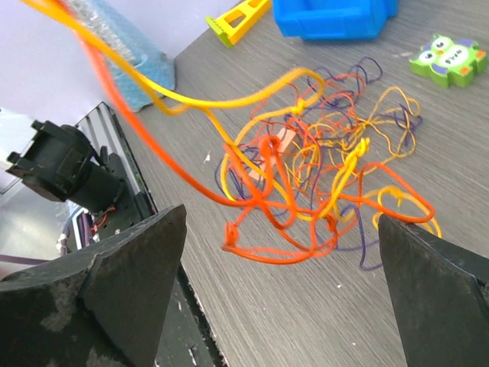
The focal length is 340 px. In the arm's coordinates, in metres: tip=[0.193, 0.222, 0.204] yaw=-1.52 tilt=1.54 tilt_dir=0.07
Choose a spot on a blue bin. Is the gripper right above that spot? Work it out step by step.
Blue bin: pixel (321, 12)
Going straight down, the gripper lands at: (375, 323)
Gap right in the image ≈ 0.002 m
Gap up in the image ≈ 0.374 m
Image right, in the arm's axes = (cos(yaw), sin(yaw)) = (cos(-1.52), sin(-1.52)) = (0.051, -0.999)
Image up, in the arm's axes = (-sin(yaw), cos(yaw)) = (0.999, 0.051)
Move = gap right × image right + gap up × image up = 0.002 × (0.051, -0.999) + 0.374 × (0.999, 0.051) = (0.374, 0.017) m
Target = tip + move = (0.193, 0.222) + (0.374, 0.017) = (0.567, 0.239) m
Length of the move = √(0.374² + 0.017²) = 0.374 m
Lined up (within 0.02 m)? 0.374 ≥ 0.02, so no
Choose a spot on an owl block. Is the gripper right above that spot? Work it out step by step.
Owl block: pixel (450, 60)
Going straight down, the gripper lands at: (375, 323)
Gap right in the image ≈ 0.127 m
Gap up in the image ≈ 0.247 m
Image right, in the arm's axes = (cos(yaw), sin(yaw)) = (cos(-1.52), sin(-1.52)) = (0.051, -0.999)
Image up, in the arm's axes = (-sin(yaw), cos(yaw)) = (0.999, 0.051)
Move = gap right × image right + gap up × image up = 0.127 × (0.051, -0.999) + 0.247 × (0.999, 0.051) = (0.253, -0.114) m
Target = tip + move = (0.193, 0.222) + (0.253, -0.114) = (0.446, 0.108) m
Length of the move = √(0.253² + (-0.114)²) = 0.277 m
Lined up (within 0.02 m)? 0.277 ≥ 0.02, so no
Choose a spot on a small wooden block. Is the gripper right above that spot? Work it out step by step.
Small wooden block: pixel (286, 135)
Going straight down, the gripper lands at: (375, 323)
Gap right in the image ≈ -0.071 m
Gap up in the image ≈ 0.222 m
Image right, in the arm's axes = (cos(yaw), sin(yaw)) = (cos(-1.52), sin(-1.52)) = (0.051, -0.999)
Image up, in the arm's axes = (-sin(yaw), cos(yaw)) = (0.999, 0.051)
Move = gap right × image right + gap up × image up = -0.071 × (0.051, -0.999) + 0.222 × (0.999, 0.051) = (0.218, 0.082) m
Target = tip + move = (0.193, 0.222) + (0.218, 0.082) = (0.411, 0.304) m
Length of the move = √(0.218² + 0.082²) = 0.233 m
Lined up (within 0.02 m)? 0.233 ≥ 0.02, so no
